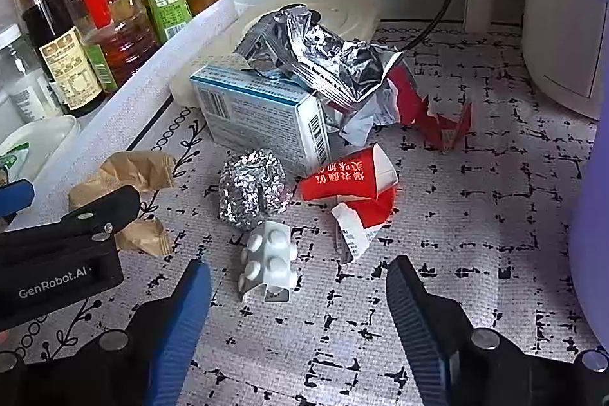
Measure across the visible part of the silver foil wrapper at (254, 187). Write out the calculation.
Actual span ≈ 4.4 cm
Edges: (219, 204), (285, 174)
Span in pixels = √((285 - 219)² + (204 - 174)²) = 72 px
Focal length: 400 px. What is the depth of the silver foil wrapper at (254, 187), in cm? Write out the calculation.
Depth = focal length · actual span / span in pixels = 400 · 4.4 / 72 = 24.4 cm
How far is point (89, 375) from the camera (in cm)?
6.3
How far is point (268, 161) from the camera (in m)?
0.238
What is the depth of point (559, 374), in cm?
6.4
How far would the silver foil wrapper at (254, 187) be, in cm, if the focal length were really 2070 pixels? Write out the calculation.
Depth = focal length · actual span / span in pixels = 2070 · 4.4 / 72 = 126.5 cm
